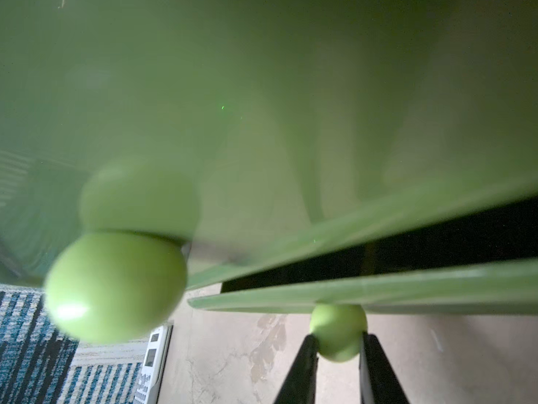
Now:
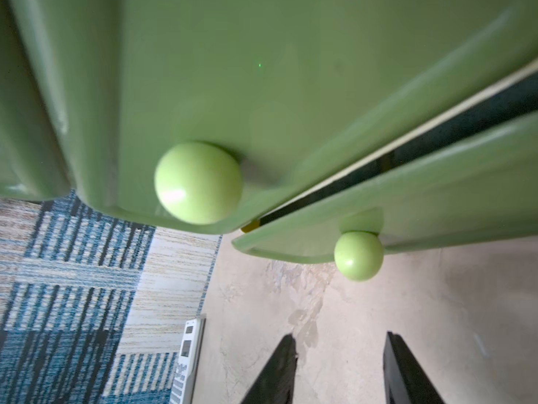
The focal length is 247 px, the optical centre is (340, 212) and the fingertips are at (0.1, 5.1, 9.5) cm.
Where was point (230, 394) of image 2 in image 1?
[195, 403]
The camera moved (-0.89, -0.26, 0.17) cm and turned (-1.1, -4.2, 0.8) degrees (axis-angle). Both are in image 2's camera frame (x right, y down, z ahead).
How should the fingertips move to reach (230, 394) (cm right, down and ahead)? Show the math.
In image 1: (195, 403)
Lens distortion: small
With the camera's turn undone = (195, 403) rotated by (1.1, 4.2, -0.8) degrees = (223, 390)
Disparity in x = 223 - 230 = -7 px, too small to triangulate
Estimated depth ≈ 28.4 cm
Right of the camera ≈ -12.7 cm
Down from the camera ≈ 19.5 cm
From the fingertips = (right, down, depth) - fingertips = (-12.7, 19.5, 28.4) - (0.1, 5.1, 9.5) = (-12.8, 14.4, 18.9) cm
Between the fingers? no
